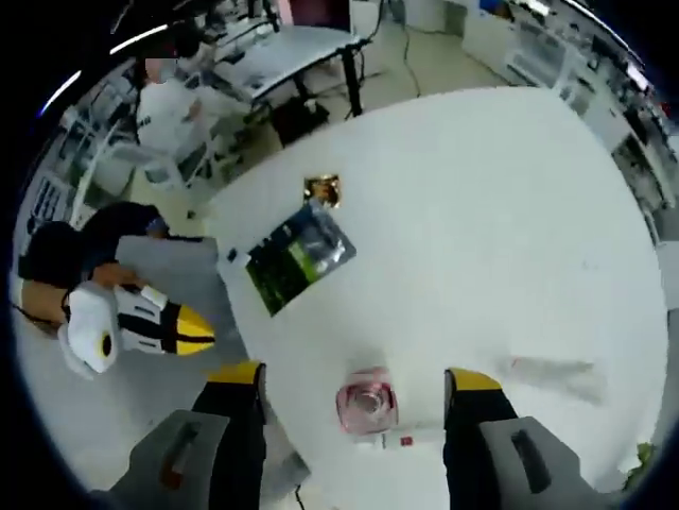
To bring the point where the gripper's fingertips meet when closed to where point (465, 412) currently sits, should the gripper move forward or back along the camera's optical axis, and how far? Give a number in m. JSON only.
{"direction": "back", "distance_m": 0.064}

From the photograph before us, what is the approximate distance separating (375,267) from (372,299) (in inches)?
1.72

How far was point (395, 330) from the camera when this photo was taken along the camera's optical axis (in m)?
0.281

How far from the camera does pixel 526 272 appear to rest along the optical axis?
0.883 ft

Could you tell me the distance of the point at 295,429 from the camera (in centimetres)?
26.0

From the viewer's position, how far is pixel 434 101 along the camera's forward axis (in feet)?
1.215

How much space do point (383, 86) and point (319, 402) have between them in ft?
6.732

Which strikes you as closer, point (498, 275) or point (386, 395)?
point (386, 395)

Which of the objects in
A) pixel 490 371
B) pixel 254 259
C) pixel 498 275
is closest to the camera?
pixel 490 371

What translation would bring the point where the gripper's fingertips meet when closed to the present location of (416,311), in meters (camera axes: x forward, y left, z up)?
(0.156, -0.071, -0.005)

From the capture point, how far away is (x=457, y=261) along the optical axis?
0.291m

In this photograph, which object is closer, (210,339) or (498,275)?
(210,339)

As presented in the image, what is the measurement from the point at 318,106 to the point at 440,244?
59.80 inches

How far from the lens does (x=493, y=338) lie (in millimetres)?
256

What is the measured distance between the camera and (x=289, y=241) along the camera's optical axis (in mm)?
332

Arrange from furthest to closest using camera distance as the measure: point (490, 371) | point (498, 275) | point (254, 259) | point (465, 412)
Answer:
1. point (254, 259)
2. point (498, 275)
3. point (490, 371)
4. point (465, 412)

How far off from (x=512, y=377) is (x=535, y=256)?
190mm

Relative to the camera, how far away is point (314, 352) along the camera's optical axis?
289 millimetres

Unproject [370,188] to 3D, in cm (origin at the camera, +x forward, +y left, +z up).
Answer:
(33.7, -2.7, 12.0)

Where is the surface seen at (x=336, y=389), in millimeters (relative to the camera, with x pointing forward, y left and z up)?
(271, 22, -167)

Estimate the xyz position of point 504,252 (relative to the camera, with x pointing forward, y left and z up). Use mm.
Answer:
(282, -226, 20)

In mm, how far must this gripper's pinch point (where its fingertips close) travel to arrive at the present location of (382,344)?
161

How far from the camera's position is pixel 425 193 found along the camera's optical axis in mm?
322

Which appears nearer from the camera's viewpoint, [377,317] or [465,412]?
[465,412]

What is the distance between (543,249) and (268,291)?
44.7 centimetres

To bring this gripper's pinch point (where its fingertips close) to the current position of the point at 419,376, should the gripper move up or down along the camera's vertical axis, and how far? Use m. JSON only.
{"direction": "down", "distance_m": 0.090}

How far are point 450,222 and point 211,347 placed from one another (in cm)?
41.3
